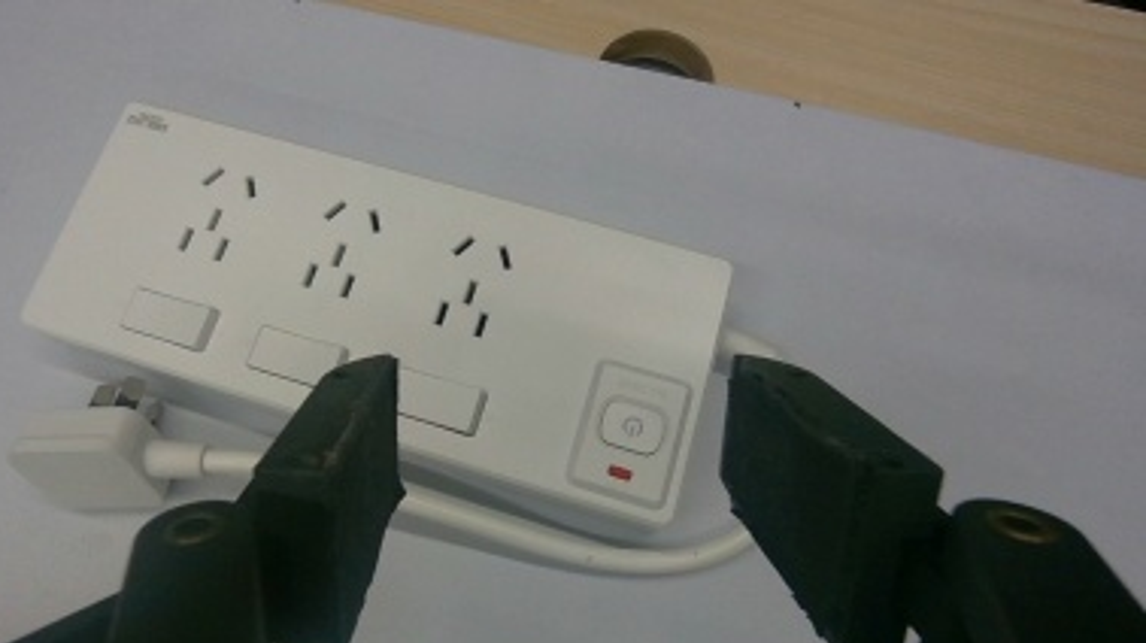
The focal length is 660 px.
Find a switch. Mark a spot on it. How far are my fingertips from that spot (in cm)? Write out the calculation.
Where the fingertips would meet: at (553, 413), depth: about 11.2 cm
Switch: at (635, 426), depth: about 18.9 cm
Ahead = object depth - fingertip depth = 18.9 - 11.2 = 7.7 cm
Right of the fingertips: about 3.0 cm
Down from the fingertips: about 0.9 cm
Straight-line distance = sqrt(ahead^2 + right^2 + down^2) = sqrt(7.7^2 + 3.0^2 + 0.9^2) = 8.3 cm
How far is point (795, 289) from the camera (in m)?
0.22
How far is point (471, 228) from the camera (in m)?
0.21
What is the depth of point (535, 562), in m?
0.21
